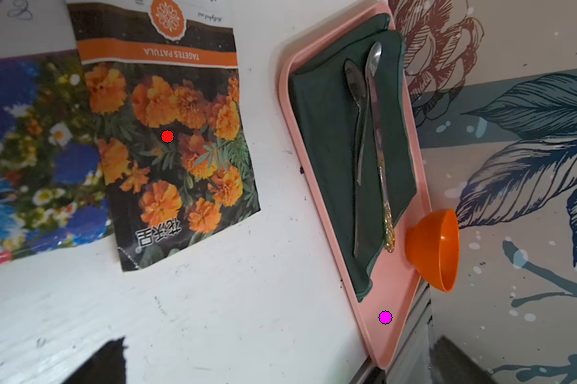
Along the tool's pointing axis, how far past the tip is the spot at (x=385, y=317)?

9.4 in.

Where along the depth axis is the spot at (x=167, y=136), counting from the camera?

7.7 in.

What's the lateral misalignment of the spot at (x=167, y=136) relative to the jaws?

2.6 in left.

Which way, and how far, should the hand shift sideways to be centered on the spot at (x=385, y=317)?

5.6 in right.

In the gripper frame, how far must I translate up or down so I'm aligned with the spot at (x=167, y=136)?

0.6 in up.

